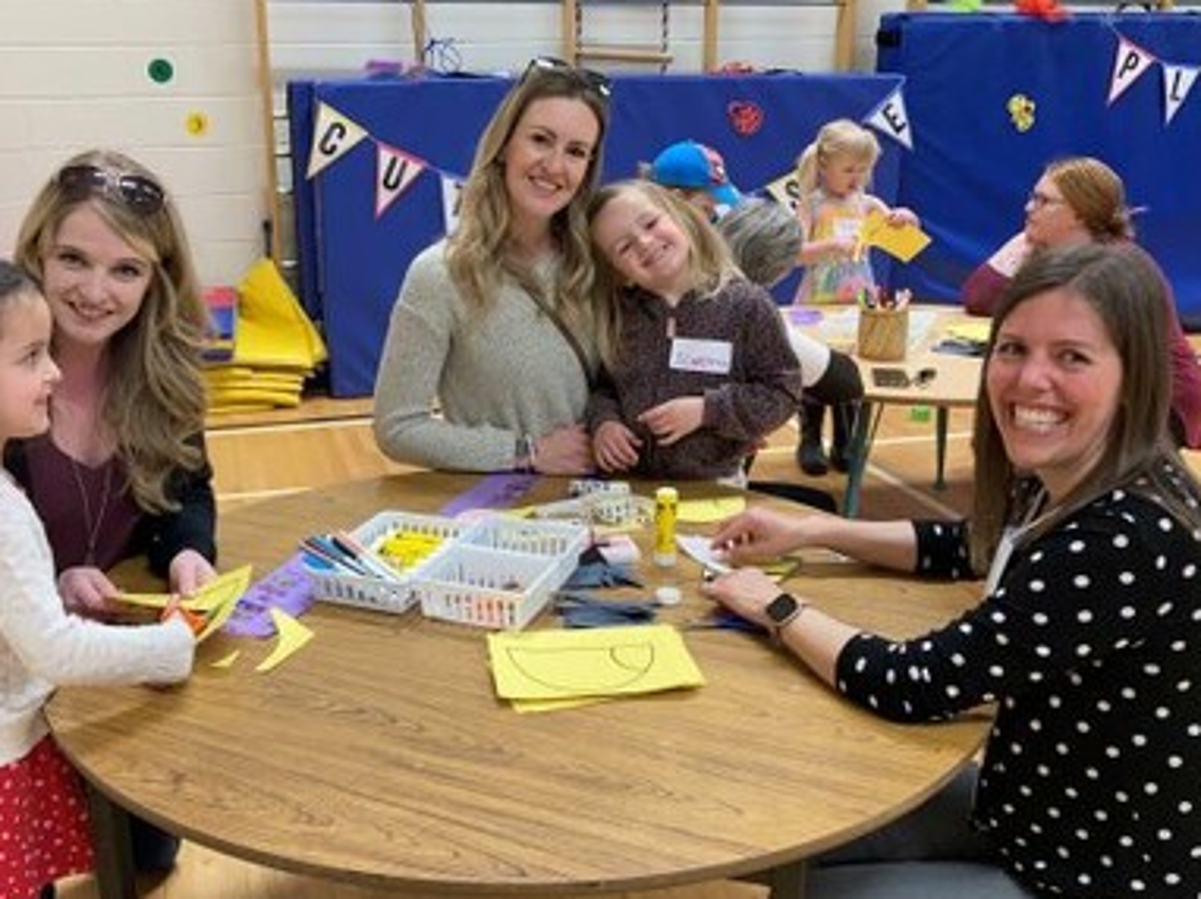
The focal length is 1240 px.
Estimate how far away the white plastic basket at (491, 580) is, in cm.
165.9
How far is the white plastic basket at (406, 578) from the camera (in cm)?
166.8
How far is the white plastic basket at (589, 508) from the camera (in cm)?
198.1
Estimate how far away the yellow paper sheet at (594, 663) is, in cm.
150.0
